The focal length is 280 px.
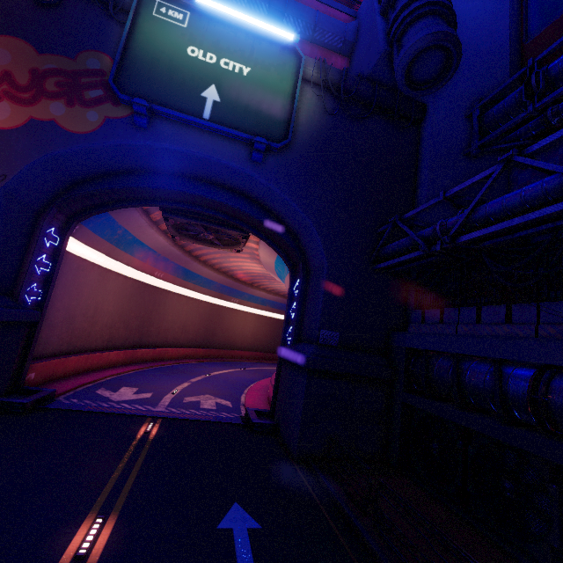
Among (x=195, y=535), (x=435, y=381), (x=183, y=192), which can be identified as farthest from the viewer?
(x=183, y=192)

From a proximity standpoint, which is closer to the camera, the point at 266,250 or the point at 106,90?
the point at 106,90

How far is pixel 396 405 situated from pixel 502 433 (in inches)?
182

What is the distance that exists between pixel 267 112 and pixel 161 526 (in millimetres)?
15205

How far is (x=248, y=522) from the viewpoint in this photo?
7312 millimetres

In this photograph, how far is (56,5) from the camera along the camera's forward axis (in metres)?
11.9

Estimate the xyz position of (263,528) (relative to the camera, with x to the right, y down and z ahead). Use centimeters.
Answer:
(-46, 629, 717)

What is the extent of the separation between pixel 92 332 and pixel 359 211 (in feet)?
67.9

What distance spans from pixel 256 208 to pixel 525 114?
12312 millimetres

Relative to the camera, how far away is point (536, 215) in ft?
23.2

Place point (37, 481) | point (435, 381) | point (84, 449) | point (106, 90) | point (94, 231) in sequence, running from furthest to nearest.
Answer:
1. point (94, 231)
2. point (106, 90)
3. point (435, 381)
4. point (84, 449)
5. point (37, 481)

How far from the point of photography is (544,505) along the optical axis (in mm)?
7352

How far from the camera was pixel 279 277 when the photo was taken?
1081 inches

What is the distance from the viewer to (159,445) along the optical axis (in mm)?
10820

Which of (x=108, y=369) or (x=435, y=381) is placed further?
(x=108, y=369)

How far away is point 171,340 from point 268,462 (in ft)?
83.5

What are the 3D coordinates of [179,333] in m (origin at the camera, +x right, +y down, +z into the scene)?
(-12.43, 6.40, 34.44)

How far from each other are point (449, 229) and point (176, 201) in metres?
14.1

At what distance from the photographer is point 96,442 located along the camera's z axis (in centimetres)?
1023

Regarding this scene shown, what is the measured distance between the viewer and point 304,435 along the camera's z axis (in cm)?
1158

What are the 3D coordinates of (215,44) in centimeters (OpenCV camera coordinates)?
(-302, -1079, 1281)

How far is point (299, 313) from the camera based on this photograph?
50.5 feet

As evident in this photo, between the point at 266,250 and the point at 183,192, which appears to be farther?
the point at 266,250
